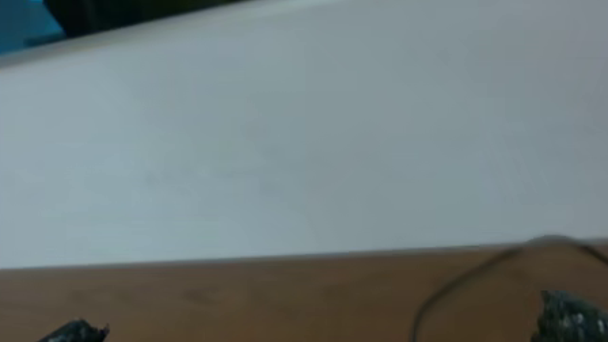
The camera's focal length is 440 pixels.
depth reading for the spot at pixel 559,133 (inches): 21.3
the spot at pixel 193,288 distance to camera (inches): 24.4
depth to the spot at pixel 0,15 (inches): 27.8
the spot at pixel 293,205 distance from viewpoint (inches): 25.4
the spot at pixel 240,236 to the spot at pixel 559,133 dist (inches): 18.1
